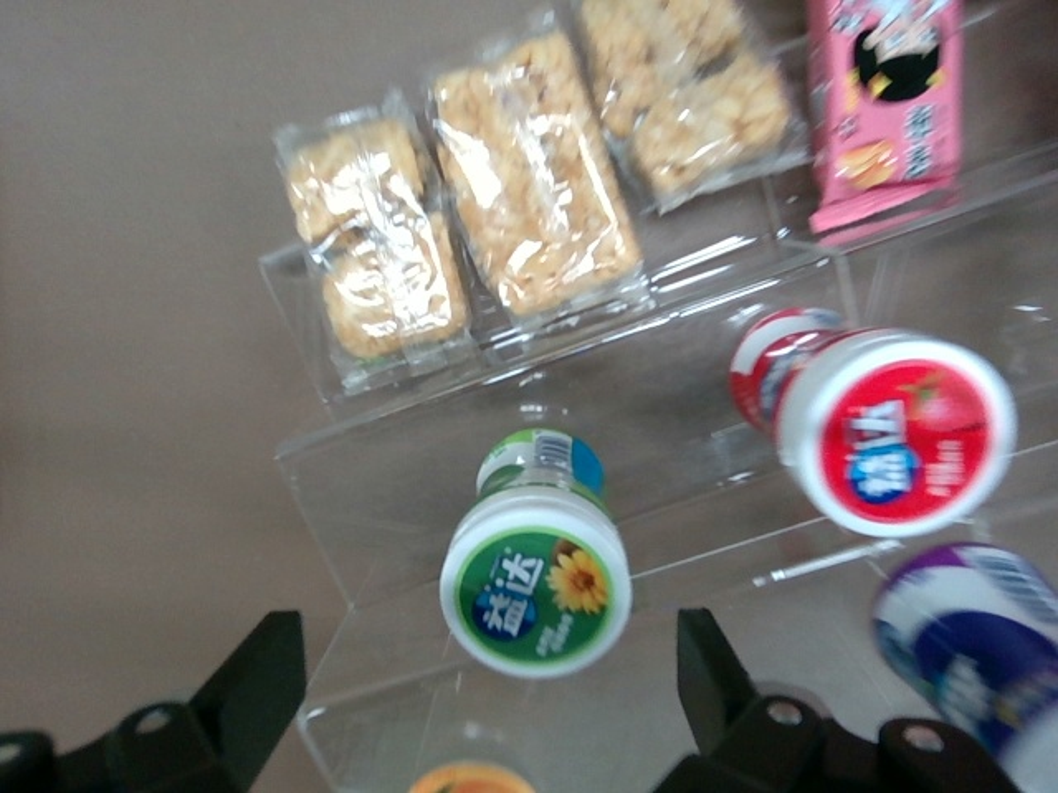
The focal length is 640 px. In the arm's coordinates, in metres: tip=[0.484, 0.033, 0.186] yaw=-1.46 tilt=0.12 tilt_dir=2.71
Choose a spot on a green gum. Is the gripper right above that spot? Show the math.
Green gum: pixel (533, 585)
Where the gripper would land: (507, 566)
Error right in the image ≈ 0.007 m
Error up in the image ≈ -0.006 m
Image right, in the arm's axes = (cos(yaw), sin(yaw)) = (cos(-1.46), sin(-1.46)) = (0.111, -0.994)
Image up, in the arm's axes = (-sin(yaw), cos(yaw)) = (0.994, 0.111)
Move = error right × image right + error up × image up = 0.007 × (0.111, -0.994) + (-0.006) × (0.994, 0.111) = (-0.005, -0.008) m
Target = tip + move = (0.484, 0.033) + (-0.005, -0.008) = (0.479, 0.025) m
Distance to move = √((-0.005)² + (-0.008)²) = 0.009 m
Lined up (within 0.02 m)? 0.009 < 0.02, so yes
